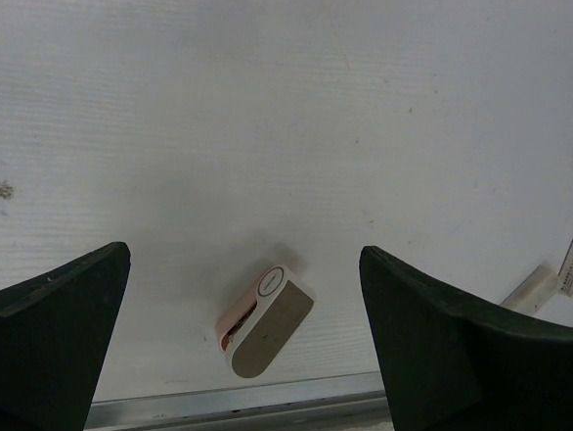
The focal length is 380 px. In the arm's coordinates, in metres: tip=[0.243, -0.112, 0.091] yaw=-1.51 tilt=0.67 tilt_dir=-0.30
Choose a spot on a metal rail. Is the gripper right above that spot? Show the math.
Metal rail: pixel (242, 402)
Where the gripper would land: (210, 204)
Gap right in the picture ≈ 0.020 m
Gap up in the picture ≈ -0.148 m
Picture right, in the arm's axes = (cos(yaw), sin(yaw)) = (cos(-1.51), sin(-1.51)) = (0.061, -0.998)
Picture up, in the arm's axes = (-sin(yaw), cos(yaw)) = (0.998, 0.061)
Move = gap right · picture right + gap up · picture up = 0.020 · (0.061, -0.998) + (-0.148) · (0.998, 0.061) = (-0.146, -0.029) m
New position = tip + move = (0.243, -0.112) + (-0.146, -0.029) = (0.097, -0.141) m
Distance to move = √((-0.146)² + (-0.029)²) = 0.149 m
Lined up (within 0.02 m)? 0.149 ≥ 0.02, so no
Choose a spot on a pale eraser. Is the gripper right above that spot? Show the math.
Pale eraser: pixel (534, 284)
Where the gripper would land: (210, 204)
Gap right in the picture ≈ 0.249 m
Gap up in the picture ≈ -0.077 m
Picture right, in the arm's axes = (cos(yaw), sin(yaw)) = (cos(-1.51), sin(-1.51)) = (0.061, -0.998)
Picture up, in the arm's axes = (-sin(yaw), cos(yaw)) = (0.998, 0.061)
Move = gap right · picture right + gap up · picture up = 0.249 · (0.061, -0.998) + (-0.077) · (0.998, 0.061) = (-0.062, -0.253) m
New position = tip + move = (0.243, -0.112) + (-0.062, -0.253) = (0.181, -0.365) m
Distance to move = √((-0.062)² + (-0.253)²) = 0.260 m
Lined up (within 0.02 m)? 0.260 ≥ 0.02, so no
